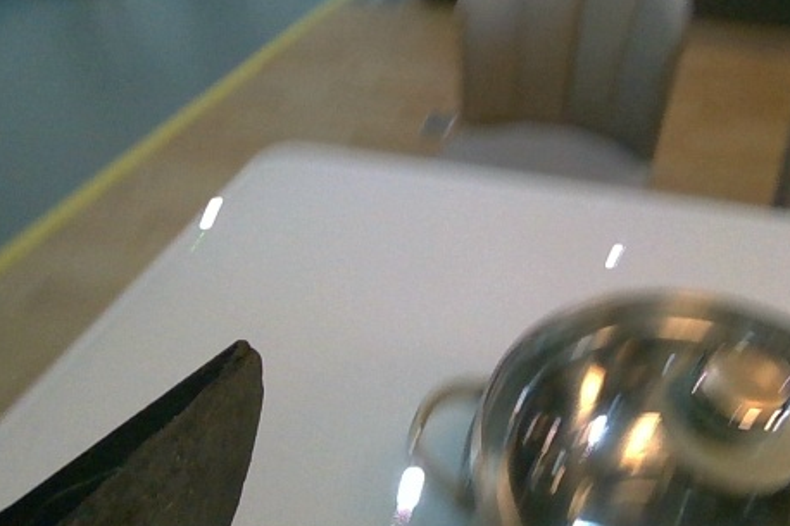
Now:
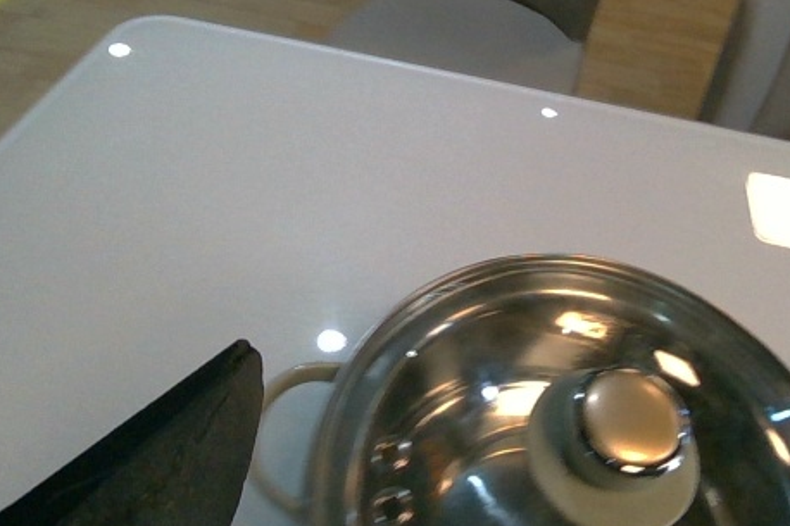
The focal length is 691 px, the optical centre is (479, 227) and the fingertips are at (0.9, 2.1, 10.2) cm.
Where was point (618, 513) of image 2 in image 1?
[745, 462]
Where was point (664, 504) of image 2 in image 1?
[782, 455]
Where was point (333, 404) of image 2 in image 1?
[484, 405]
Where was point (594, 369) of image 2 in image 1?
[709, 353]
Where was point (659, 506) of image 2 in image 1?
[778, 456]
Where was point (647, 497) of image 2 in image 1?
[767, 448]
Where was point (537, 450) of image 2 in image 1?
[671, 419]
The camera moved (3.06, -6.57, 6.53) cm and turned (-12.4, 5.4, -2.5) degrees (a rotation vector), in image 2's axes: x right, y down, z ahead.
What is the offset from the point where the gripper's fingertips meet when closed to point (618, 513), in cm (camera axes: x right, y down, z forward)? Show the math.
In image 1: (745, 462)
Lens distortion: small
With the camera's turn undone = (745, 462) rotated by (12.4, -5.4, 2.5) degrees = (655, 309)
Parallax in y = 309 - 513 = -204 px
Pixels from centre = 309 - 227 = 82 px
Depth = (focal length * move down - pixels from centre * move ahead) / parallax = (691 * (-6.57) - 82 * 6.53) / (-204) = (-4539.87 - 535.46) / (-204) = -5075.33 / (-204) = 24.9 cm
Right of the camera = (x - centre x) * depth / focal length = (618 - 479) * 24.9 / 691 = 5.0 cm
Down from the camera = (y - centre y) * depth / focal length = (513 - 227) * 24.9 / 691 = 10.3 cm
From the fingertips = (right, down, depth) - fingertips = (5.0, 10.3, 24.9) - (0.9, 2.1, 10.2) = (4.1, 8.2, 14.7) cm
Would closing now pinch that exact spot? no
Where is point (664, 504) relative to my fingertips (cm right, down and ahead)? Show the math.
In image 1: (782, 455)
Lens distortion: small
With the camera's turn undone = (782, 455) rotated by (12.4, -5.4, 2.5) degrees = (689, 303)
Parallax in y = 303 - 504 = -201 px
Pixels from centre = 303 - 227 = 76 px
Depth = (focal length * move down - pixels from centre * move ahead) / parallax = (691 * (-6.57) - 76 * 6.53) / (-201) = (-4539.87 - 496.28) / (-201) = -5036.15 / (-201) = 25.1 cm
Right of the camera: about 6.8 cm
Down from the camera: about 10.2 cm
From the fingertips = (right, down, depth) - fingertips = (6.8, 10.2, 25.1) - (0.9, 2.1, 10.2) = (5.9, 8.1, 14.9) cm
Would closing now pinch that exact spot? no
